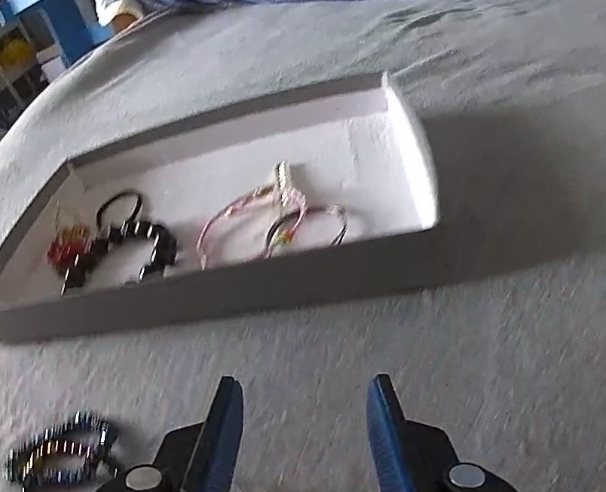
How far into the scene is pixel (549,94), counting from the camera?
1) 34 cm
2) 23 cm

1

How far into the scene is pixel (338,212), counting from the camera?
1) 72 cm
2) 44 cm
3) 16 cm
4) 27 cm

4

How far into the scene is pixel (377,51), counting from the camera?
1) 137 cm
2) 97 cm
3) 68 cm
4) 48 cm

4

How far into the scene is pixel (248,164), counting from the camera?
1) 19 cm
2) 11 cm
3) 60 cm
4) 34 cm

4

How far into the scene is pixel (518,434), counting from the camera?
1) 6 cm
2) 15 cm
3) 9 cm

2

